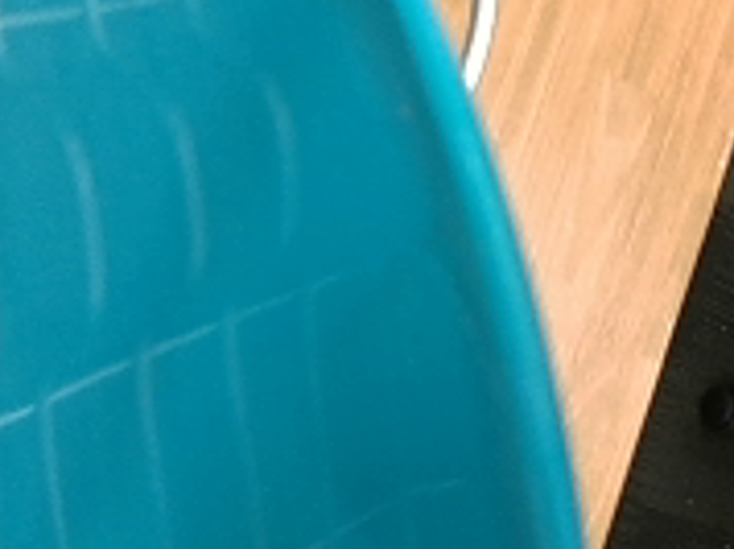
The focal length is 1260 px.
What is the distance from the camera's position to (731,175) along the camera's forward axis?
137.8cm

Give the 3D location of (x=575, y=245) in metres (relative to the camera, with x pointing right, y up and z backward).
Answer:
(0.068, 0.009, -0.407)

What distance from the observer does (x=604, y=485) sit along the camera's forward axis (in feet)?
1.39

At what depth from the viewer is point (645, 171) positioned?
1.365ft

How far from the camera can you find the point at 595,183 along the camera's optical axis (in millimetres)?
408

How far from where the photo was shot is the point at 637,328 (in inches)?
16.58

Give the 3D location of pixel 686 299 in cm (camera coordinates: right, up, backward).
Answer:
(35.2, -2.8, -136.9)

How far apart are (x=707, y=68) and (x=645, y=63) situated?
26 millimetres

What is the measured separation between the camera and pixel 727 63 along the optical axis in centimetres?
42.6

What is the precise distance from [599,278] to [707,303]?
1.01 m

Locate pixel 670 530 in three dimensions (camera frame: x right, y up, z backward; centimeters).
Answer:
(33.8, -28.5, -139.5)

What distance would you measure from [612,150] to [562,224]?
0.101 feet

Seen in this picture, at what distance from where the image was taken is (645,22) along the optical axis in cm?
40.9

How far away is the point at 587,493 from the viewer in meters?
0.42

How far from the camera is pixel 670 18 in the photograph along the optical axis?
41.3 centimetres
